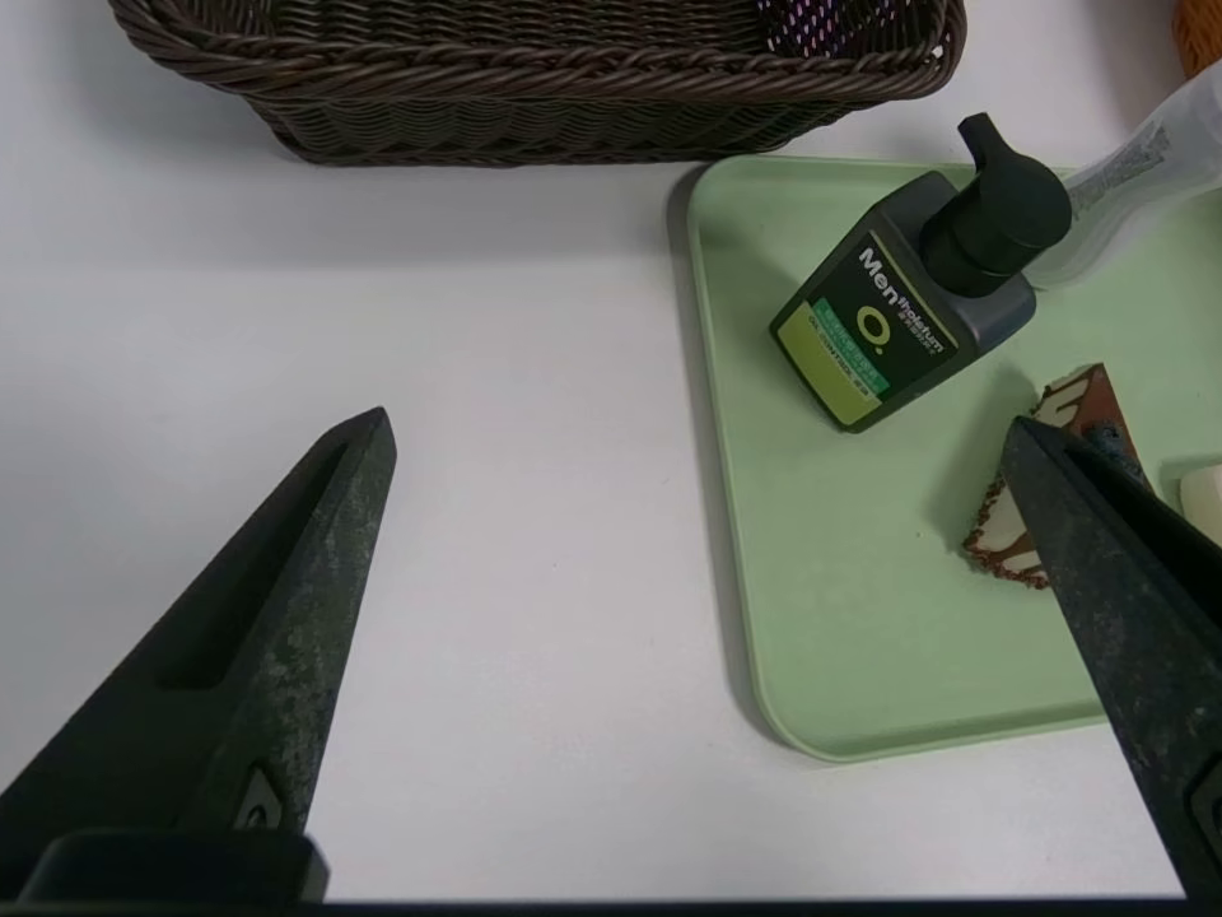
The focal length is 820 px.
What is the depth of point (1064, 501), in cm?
10.5
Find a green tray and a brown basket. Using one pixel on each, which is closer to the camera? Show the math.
Green tray: pixel (890, 661), depth ≈ 33.8 cm
Brown basket: pixel (533, 77), depth ≈ 26.6 cm
Depths: 26.6 < 33.8
Closer: brown basket
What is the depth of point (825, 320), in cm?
32.7
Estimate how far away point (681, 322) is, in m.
0.364
